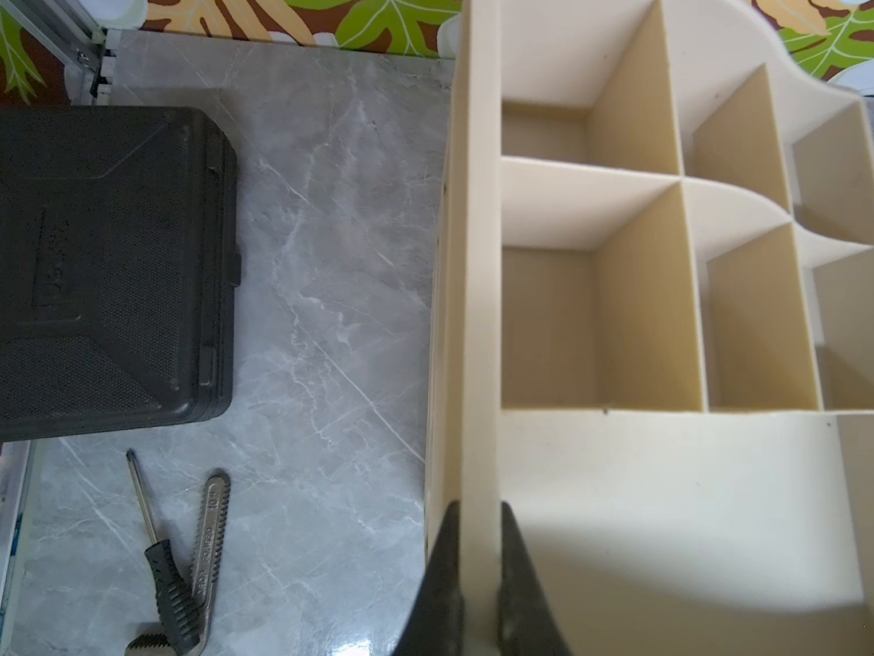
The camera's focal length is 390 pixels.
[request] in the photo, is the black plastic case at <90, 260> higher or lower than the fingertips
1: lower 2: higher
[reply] 2
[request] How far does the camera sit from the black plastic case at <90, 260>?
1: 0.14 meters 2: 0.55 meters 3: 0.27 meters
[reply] 3
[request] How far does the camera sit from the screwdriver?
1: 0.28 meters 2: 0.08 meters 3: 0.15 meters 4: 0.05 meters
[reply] 1
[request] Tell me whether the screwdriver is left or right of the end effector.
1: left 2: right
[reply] 1
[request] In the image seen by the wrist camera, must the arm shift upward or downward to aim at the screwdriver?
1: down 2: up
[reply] 1
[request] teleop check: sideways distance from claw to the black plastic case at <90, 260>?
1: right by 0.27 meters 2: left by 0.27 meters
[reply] 2
